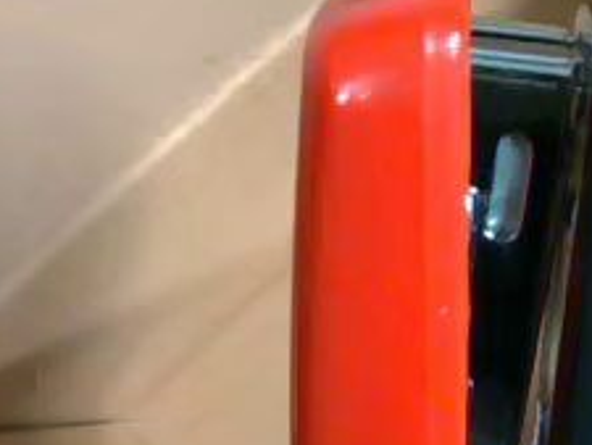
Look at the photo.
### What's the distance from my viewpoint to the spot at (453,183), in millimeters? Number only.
60

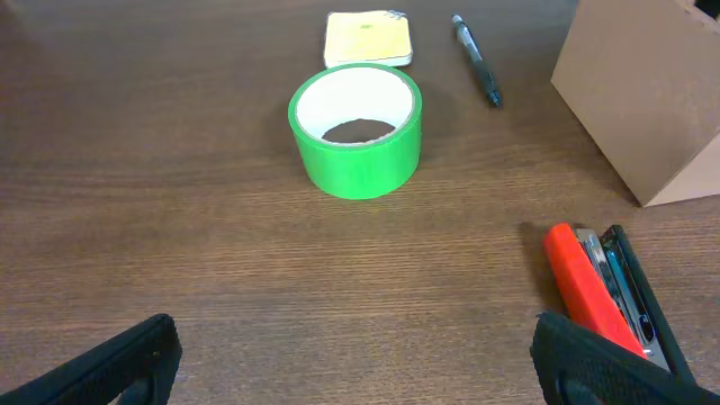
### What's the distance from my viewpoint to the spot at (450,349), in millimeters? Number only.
196

